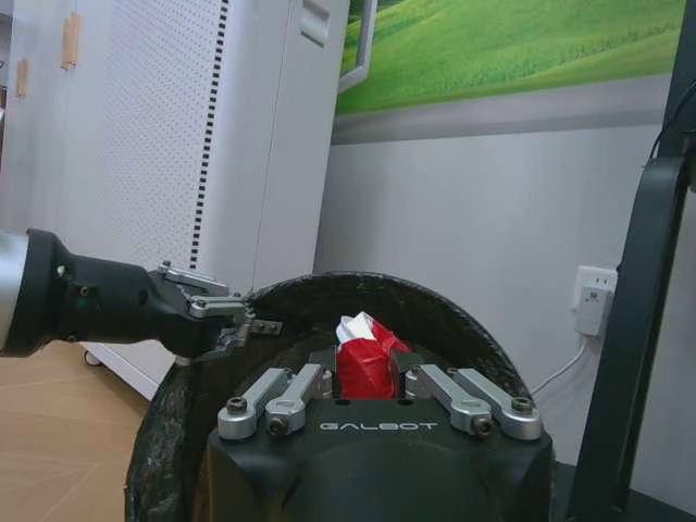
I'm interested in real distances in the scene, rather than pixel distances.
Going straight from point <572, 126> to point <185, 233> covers 29 in.
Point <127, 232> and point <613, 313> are 36 in apart.
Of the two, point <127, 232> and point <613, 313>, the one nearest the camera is point <613, 313>.
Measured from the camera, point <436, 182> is 39 in away.
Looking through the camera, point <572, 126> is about 31 in away.
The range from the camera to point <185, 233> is 30 in.
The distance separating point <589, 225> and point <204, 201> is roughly 27 in.
